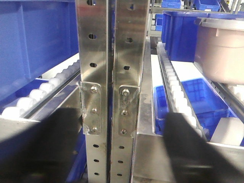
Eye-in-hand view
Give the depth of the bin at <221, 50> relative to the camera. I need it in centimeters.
Approx. 45 centimeters
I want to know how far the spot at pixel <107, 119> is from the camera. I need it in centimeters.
Approx. 36 centimeters
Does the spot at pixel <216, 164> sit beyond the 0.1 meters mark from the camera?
No
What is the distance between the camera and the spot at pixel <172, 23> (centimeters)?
Approx. 67 centimeters
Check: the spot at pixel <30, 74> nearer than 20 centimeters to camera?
No
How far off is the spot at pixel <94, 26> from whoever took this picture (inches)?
Approx. 11 inches
